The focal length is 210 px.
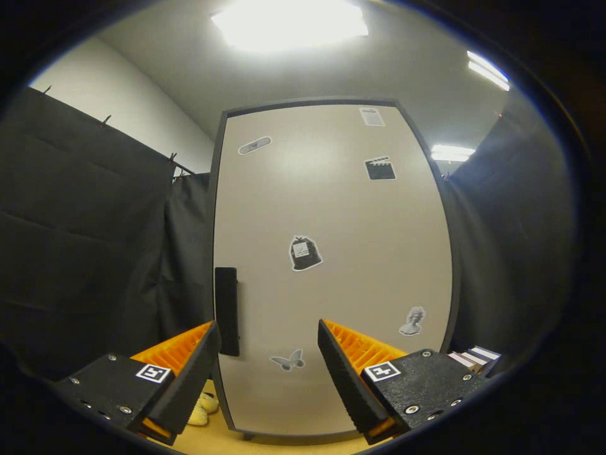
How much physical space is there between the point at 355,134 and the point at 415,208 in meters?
0.179

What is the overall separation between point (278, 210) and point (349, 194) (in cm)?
11.2

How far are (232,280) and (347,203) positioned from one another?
0.675ft

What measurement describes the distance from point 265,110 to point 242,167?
17.8 cm

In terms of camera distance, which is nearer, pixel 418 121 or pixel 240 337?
pixel 240 337

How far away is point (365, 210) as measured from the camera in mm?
289

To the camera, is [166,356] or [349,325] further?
[349,325]

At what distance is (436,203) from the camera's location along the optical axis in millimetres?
278

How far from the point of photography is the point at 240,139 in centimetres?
35.2

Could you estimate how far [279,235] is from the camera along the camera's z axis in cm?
29.3

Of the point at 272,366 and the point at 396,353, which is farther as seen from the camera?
the point at 272,366

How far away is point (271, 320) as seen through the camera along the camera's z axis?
26.1 centimetres

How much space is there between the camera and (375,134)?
1.055 feet

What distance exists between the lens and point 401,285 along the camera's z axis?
0.839 feet

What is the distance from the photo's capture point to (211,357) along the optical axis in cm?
10.1

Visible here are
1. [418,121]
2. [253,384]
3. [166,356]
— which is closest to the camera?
[166,356]

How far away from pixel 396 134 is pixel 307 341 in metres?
0.423

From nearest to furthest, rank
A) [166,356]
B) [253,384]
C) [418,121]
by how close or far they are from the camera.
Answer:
[166,356] → [253,384] → [418,121]

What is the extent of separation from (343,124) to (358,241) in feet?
0.810

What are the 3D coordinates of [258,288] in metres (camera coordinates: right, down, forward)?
(-0.062, 0.101, 0.275)

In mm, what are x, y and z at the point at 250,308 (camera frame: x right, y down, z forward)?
(-74, 136, 268)

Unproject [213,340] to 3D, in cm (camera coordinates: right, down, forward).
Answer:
(-6.1, 9.3, 11.3)

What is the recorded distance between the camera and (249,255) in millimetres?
289
